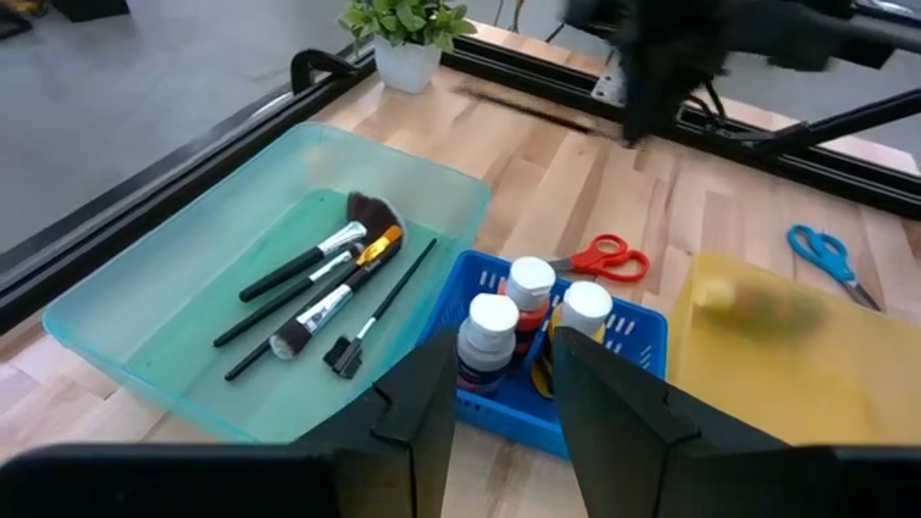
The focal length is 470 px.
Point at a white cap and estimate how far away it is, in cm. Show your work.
Location: (586, 300)
Edges: (564, 298), (607, 315)
Span in pixels = √((607 − 564)² + (315 − 298)²) = 46 px
Real span ≈ 2.6 cm
Distance from the camera = focal length × real span ÷ span in pixels = 470 × 2.6 ÷ 46 = 26.6 cm
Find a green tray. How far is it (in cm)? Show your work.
Location: (138, 318)
Edges: (143, 394), (451, 170)
Span in pixels = √((451 − 143)² + (394 − 170)²) = 381 px
Real span ≈ 26.5 cm
Distance from the camera = focal length × real span ÷ span in pixels = 470 × 26.5 ÷ 381 = 32.7 cm
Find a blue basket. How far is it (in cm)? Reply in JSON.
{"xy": [510, 412], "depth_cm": 26.5}
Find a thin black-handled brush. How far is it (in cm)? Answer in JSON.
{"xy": [343, 357], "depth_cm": 33.1}
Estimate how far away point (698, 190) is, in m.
0.539
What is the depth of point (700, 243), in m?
0.475
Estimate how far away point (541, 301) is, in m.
0.279
